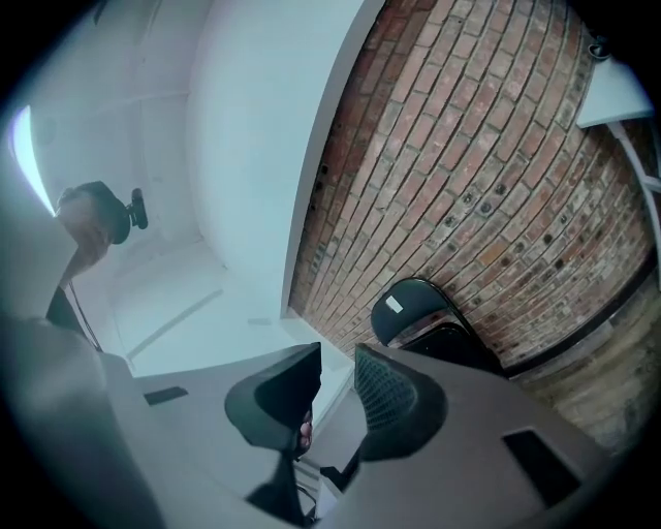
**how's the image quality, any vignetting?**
Yes, the corners go black from the fisheye lens, and the picture is a bit soft.

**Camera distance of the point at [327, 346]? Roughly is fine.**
1.30 meters

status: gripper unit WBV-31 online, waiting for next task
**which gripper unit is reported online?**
WBV-31

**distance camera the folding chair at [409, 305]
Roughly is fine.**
0.59 meters

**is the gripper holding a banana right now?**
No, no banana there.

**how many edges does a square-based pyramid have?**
It has eight edges, four around the base and four rising to the apex.

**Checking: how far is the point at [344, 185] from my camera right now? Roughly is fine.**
0.57 meters

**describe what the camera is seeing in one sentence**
A fisheye view past two dark gripper fingers shows a brick wall with a black chair in front of it, white walls to the left, and part of a white table at the upper right.

